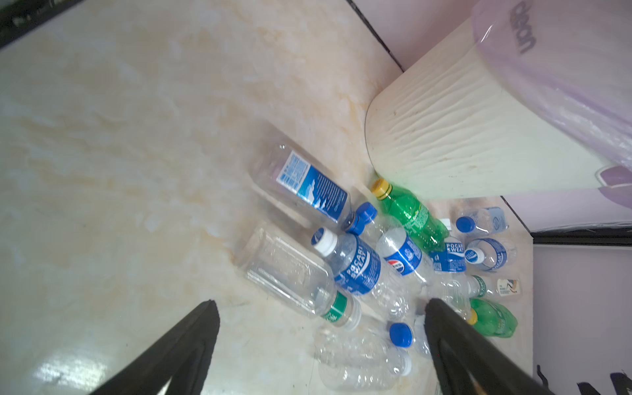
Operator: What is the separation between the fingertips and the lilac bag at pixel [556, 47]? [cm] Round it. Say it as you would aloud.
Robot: twenty-seven centimetres
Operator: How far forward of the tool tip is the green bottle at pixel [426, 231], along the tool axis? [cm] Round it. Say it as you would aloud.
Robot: twenty-three centimetres
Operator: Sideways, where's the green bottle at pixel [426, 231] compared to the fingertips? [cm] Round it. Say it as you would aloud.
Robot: eighteen centimetres right
